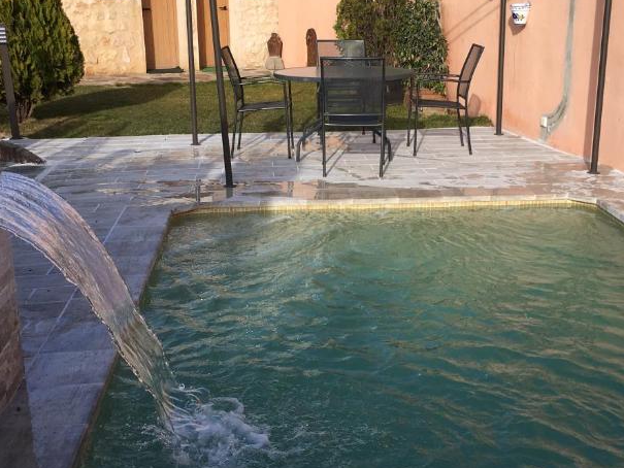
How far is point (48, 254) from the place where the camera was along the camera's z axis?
10.3 ft

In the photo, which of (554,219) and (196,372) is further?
(554,219)

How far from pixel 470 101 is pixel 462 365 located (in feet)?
22.9

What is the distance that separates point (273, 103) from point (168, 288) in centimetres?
357

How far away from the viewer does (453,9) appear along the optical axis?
1063 cm

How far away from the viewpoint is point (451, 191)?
6687 mm

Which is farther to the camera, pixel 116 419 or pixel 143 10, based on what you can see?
pixel 143 10

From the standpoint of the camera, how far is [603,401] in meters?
3.60

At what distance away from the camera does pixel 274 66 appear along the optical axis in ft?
49.8

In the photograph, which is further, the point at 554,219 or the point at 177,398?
the point at 554,219

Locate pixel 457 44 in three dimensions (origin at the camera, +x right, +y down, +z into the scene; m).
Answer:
(1.79, -2.32, 10.64)

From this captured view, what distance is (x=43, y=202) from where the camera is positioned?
3460 mm

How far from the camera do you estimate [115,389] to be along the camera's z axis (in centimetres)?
377

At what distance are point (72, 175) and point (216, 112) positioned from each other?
11.6 feet

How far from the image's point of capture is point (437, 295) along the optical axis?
15.8 feet

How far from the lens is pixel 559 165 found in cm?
767

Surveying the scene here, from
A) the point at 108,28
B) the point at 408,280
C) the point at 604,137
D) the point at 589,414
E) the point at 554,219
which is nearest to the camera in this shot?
the point at 589,414

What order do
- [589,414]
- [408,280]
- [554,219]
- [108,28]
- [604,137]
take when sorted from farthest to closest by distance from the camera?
[108,28]
[604,137]
[554,219]
[408,280]
[589,414]

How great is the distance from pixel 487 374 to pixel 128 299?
1627 mm

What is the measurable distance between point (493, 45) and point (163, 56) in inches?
295

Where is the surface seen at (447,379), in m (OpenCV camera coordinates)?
(0.60, 0.65, 3.84)

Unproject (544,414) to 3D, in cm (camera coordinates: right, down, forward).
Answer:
(94, 73, 351)

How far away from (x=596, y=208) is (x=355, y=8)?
18.9 feet
